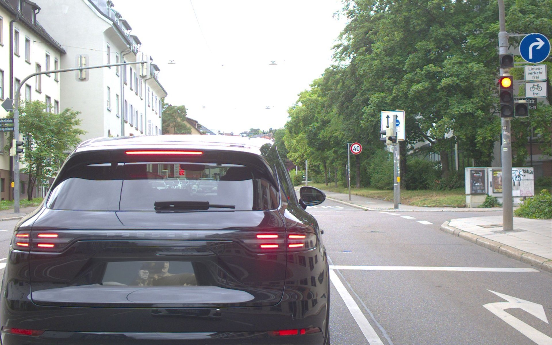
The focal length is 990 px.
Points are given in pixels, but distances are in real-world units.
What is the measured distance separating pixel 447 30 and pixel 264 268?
37.7 m

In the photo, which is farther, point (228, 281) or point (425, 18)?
point (425, 18)

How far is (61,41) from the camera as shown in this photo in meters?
63.8

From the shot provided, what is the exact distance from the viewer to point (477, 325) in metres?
9.17

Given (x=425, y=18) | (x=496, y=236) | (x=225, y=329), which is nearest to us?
(x=225, y=329)

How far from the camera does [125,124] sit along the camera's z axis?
74075 millimetres

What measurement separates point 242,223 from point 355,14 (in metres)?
48.7

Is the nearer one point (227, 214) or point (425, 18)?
point (227, 214)

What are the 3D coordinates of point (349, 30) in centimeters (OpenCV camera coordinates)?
(465, -848, 6078)

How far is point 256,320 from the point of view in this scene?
5416mm

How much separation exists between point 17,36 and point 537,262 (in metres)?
44.3

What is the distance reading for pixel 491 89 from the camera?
40.7 meters

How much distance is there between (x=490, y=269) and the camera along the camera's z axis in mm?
14308

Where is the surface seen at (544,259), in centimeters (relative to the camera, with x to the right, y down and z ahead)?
(402, 134, 1466)

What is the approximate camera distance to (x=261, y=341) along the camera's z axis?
528 cm

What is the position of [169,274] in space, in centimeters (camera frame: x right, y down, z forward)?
(-56, 56, 528)

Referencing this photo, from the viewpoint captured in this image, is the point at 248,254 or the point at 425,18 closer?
the point at 248,254

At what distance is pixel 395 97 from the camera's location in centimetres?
4374

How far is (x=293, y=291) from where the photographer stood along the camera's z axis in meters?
5.40

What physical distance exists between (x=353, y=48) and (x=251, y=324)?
48434mm

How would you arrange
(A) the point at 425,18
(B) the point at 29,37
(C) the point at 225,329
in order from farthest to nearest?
1. (B) the point at 29,37
2. (A) the point at 425,18
3. (C) the point at 225,329

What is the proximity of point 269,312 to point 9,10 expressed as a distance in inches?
1973

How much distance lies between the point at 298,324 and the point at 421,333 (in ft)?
11.8
